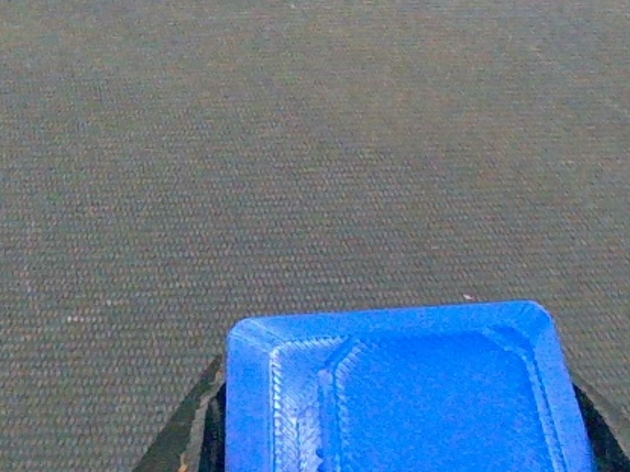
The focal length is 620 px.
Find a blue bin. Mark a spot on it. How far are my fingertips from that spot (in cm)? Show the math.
Where the fingertips would meet: pixel (383, 377), depth ≈ 10.0 cm
Blue bin: pixel (410, 449), depth ≈ 6.9 cm
Ahead = object depth - fingertip depth = 6.9 - 10.0 = -3.1 cm
Right of the fingertips ≈ 0.0 cm
Down from the fingertips ≈ 0.1 cm
Straight-line distance = √(ahead² + right² + down²) = √((-3.1)² + 0.0² + 0.1²) = 3.1 cm
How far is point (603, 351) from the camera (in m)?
0.161
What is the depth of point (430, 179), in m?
0.196
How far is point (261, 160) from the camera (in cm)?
20.1
